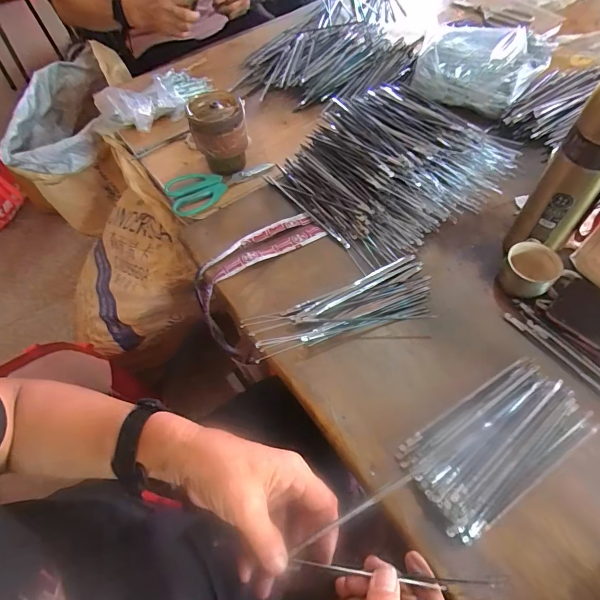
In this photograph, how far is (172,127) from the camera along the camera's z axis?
72.1 centimetres

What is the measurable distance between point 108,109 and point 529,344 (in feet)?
2.512

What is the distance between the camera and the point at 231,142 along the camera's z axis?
1.977 ft

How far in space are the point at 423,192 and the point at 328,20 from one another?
2.130 feet

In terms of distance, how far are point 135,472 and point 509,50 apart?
0.860 metres

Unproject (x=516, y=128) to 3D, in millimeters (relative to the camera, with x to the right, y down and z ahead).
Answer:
(362, -287, 647)

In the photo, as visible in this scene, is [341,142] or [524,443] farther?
[341,142]

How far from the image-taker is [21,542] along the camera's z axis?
25.0 centimetres

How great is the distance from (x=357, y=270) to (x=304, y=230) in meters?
0.106

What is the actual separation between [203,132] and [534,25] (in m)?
0.833

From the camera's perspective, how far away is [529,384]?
0.430 metres

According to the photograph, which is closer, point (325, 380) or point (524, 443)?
point (524, 443)

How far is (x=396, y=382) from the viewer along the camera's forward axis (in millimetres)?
460

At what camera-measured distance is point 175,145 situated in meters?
0.711

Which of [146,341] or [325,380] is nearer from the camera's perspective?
[325,380]

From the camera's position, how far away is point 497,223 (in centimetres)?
58.0

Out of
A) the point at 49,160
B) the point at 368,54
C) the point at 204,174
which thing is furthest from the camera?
the point at 49,160

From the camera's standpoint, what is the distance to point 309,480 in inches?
11.54

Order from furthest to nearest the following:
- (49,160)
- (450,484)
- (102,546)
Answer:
(49,160), (450,484), (102,546)

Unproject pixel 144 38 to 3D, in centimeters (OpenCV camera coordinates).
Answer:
(-37.8, -63.4, 93.8)

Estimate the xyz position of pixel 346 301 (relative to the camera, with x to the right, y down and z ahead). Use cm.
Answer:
(6.0, 0.2, 50.0)

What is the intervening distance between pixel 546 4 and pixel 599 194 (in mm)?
1023

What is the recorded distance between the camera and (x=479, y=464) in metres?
0.378
